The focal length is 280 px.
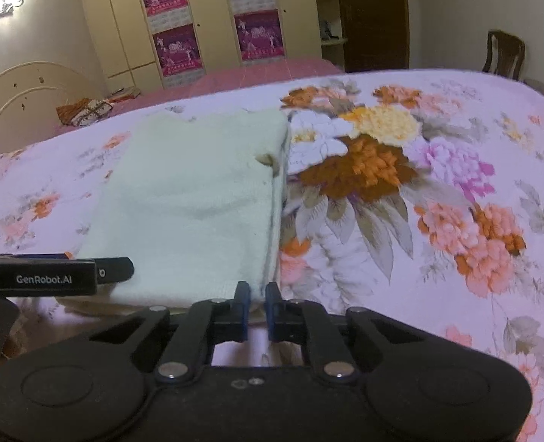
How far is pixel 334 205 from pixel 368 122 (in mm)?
184

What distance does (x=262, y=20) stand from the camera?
2085 millimetres

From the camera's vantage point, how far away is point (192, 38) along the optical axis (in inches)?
83.82

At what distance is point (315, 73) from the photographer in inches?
60.37

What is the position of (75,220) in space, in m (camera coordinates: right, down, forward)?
(-0.242, -0.001, 0.288)

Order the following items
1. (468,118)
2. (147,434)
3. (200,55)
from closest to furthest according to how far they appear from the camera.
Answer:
(147,434)
(468,118)
(200,55)

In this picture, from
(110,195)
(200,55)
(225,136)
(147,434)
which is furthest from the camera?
(200,55)

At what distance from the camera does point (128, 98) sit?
2.191 m

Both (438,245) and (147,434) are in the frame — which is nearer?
(147,434)

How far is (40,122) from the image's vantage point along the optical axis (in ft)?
4.458

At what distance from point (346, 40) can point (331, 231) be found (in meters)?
3.123

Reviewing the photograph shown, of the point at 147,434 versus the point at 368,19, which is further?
the point at 368,19

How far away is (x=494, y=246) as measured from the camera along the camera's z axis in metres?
0.182

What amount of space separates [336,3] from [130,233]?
10.707ft

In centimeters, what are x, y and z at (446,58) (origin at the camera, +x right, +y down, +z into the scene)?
(187.4, -172.7, 220.4)

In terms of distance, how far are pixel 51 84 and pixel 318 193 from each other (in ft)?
7.411

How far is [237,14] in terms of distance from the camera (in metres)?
2.028

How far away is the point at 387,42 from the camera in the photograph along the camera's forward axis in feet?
8.728

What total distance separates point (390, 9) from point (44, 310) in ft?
12.156

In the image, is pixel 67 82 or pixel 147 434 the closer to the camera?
pixel 147 434

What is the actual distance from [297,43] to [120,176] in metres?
2.617

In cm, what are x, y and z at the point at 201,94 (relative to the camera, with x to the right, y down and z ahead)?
(-40.1, -73.0, 148.2)

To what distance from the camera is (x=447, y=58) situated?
2196 millimetres
